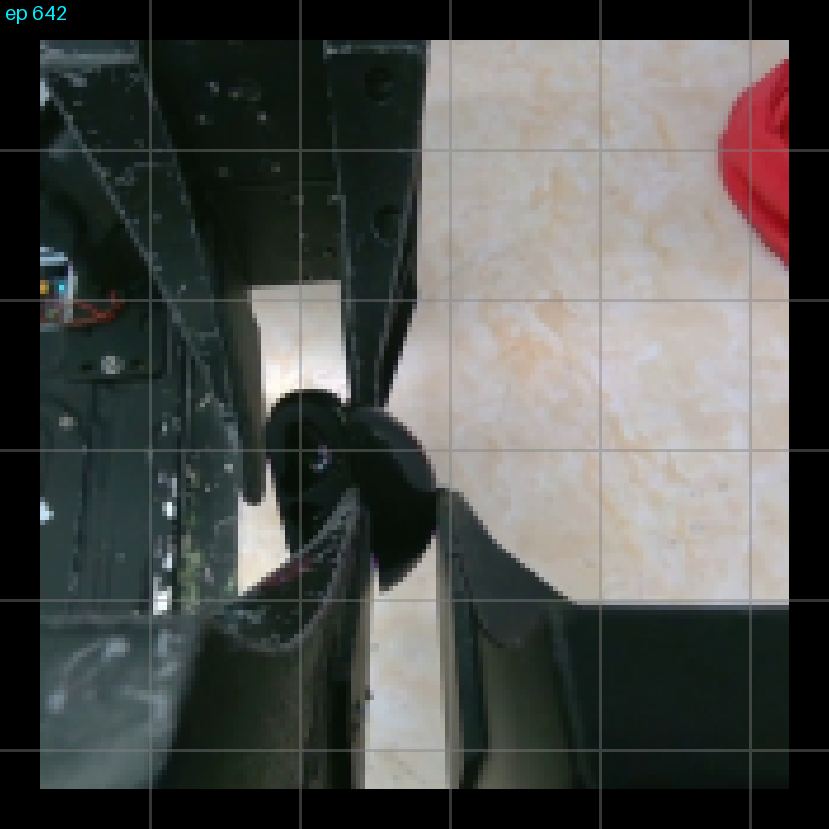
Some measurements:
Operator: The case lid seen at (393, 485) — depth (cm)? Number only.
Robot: 14.1
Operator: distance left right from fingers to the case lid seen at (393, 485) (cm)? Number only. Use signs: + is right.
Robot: -0.4
